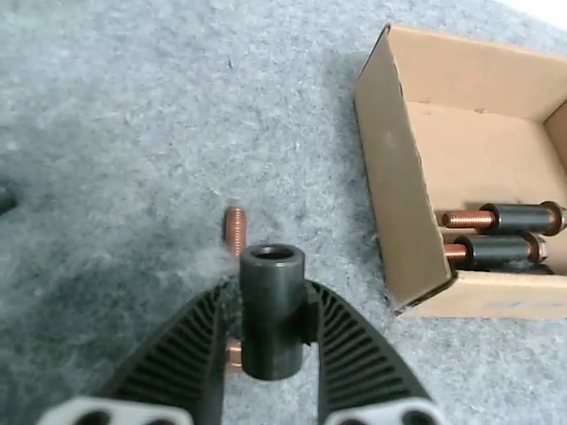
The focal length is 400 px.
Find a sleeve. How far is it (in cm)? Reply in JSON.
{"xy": [271, 266], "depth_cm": 10.9}
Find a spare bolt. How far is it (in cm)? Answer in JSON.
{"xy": [235, 228], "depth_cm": 18.3}
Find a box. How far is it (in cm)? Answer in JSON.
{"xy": [390, 177], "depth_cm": 19.6}
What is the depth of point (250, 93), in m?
0.23
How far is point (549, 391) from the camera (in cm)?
18.6
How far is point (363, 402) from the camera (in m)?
0.08
